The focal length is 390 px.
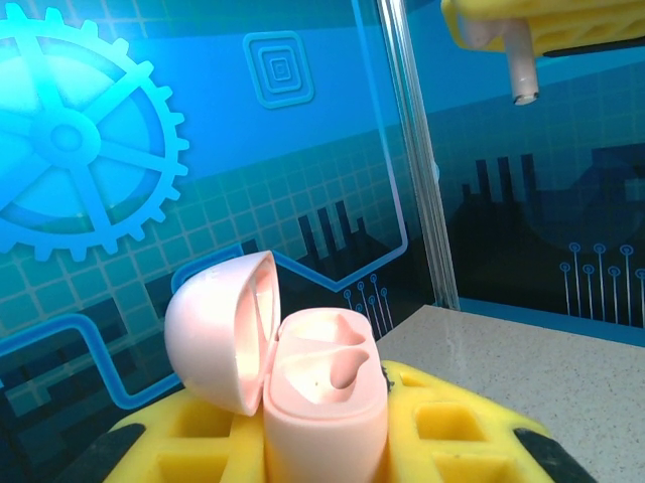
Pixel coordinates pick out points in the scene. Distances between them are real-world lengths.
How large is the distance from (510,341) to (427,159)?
15.21 inches

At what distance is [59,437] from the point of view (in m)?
0.462

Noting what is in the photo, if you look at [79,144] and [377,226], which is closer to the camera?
[79,144]

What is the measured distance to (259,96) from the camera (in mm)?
613

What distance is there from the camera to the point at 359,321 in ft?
0.286

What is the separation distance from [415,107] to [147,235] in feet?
1.847

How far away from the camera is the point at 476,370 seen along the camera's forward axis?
2.064 feet

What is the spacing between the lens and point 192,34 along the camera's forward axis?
546 mm

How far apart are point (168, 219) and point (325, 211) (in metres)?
0.273

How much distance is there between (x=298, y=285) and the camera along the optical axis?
0.672 m

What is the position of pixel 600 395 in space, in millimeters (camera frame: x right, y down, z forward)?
(371, 207, 518)

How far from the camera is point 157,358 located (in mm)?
531

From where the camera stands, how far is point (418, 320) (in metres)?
0.829

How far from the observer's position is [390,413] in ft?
0.217

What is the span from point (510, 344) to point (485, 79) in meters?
0.464

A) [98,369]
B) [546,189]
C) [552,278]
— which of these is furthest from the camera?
[552,278]

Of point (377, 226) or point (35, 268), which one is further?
point (377, 226)

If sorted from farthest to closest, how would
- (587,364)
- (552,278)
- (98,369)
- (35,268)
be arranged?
(552,278), (587,364), (98,369), (35,268)

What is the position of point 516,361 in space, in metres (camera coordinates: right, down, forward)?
(0.311, 0.194, 0.625)

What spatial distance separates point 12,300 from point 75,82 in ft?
0.862

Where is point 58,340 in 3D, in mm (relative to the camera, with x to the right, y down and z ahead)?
(-312, 118, 460)

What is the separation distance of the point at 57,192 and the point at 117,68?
0.565ft

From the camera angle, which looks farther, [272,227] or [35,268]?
[272,227]
